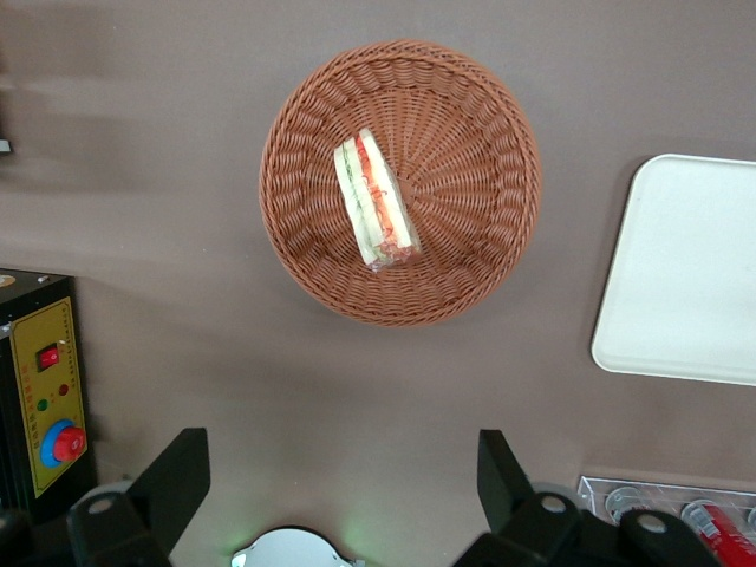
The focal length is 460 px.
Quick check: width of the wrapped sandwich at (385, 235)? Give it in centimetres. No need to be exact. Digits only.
5
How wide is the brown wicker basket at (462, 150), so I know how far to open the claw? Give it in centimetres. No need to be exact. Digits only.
29
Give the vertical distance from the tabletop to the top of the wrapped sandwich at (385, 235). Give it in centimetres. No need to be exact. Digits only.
13
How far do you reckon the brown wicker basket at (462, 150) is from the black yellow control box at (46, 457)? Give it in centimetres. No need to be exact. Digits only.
61
